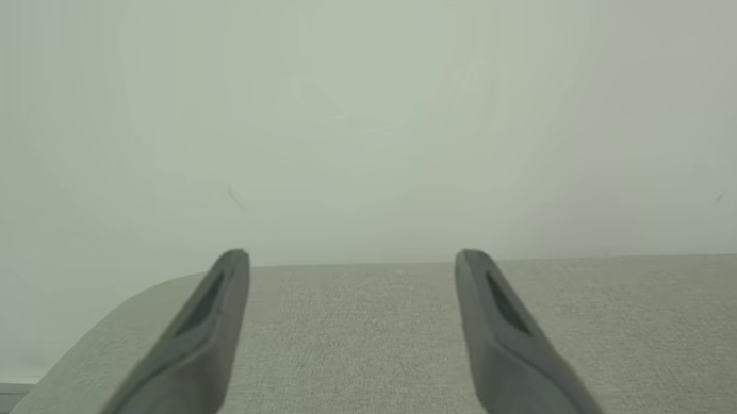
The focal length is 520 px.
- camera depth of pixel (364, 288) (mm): 430
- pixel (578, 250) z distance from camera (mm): 621
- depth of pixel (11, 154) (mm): 619
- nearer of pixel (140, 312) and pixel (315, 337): pixel (315, 337)
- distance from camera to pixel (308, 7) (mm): 540
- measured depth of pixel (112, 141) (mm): 607
